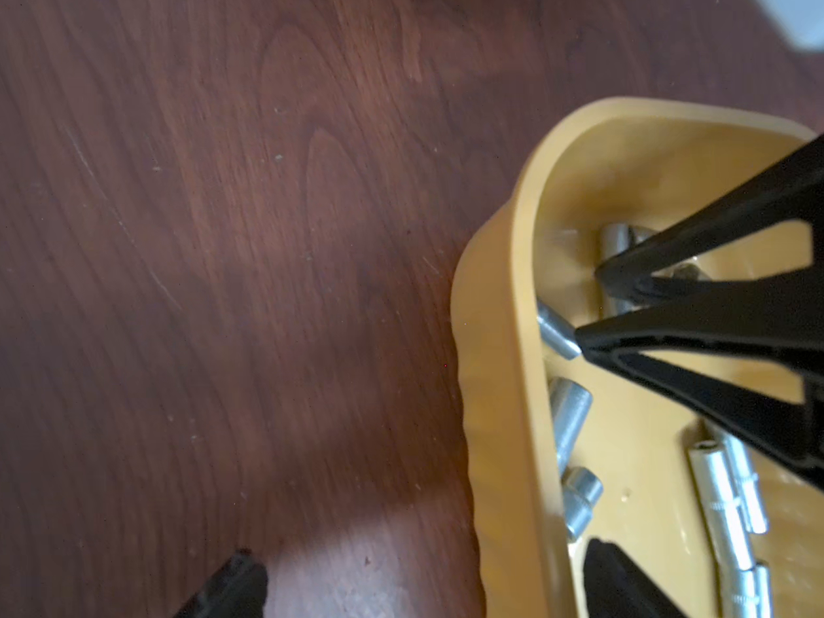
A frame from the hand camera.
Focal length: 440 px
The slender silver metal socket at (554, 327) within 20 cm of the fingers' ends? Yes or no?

Yes

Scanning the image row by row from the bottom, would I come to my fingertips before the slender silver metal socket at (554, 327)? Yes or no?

Yes

